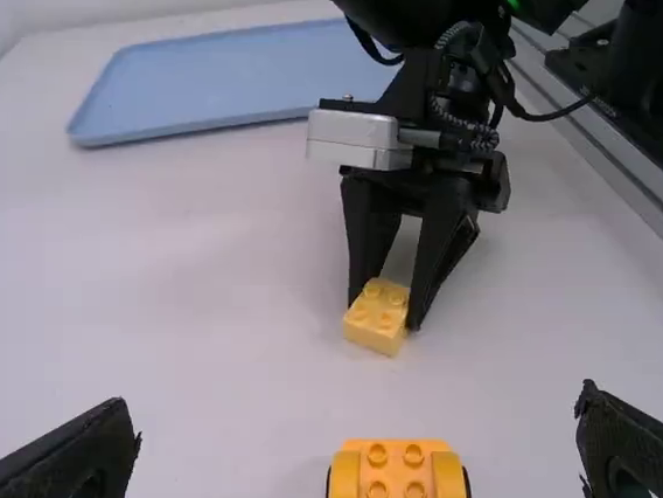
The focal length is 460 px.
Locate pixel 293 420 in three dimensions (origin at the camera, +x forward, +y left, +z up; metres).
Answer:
(0.240, 0.020, -0.090)

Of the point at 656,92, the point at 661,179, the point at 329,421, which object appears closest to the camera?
the point at 329,421

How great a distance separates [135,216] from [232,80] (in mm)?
255

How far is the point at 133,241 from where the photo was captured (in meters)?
0.36

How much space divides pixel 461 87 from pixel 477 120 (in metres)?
0.02

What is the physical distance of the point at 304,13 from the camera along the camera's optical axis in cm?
74.4

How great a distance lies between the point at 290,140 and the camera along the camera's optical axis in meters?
0.45

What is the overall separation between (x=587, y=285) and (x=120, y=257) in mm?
329

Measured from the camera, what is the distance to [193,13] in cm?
79.1

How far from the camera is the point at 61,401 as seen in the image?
0.861ft

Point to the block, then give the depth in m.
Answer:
(378, 317), 0.258 m

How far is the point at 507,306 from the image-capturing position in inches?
11.02

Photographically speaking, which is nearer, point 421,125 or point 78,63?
point 421,125

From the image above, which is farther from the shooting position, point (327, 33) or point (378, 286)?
point (327, 33)

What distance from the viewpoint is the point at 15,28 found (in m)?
0.76

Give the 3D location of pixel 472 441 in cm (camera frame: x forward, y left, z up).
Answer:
(22.2, -7.0, -9.6)

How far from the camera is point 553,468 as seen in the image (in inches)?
8.21

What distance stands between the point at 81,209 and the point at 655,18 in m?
0.47
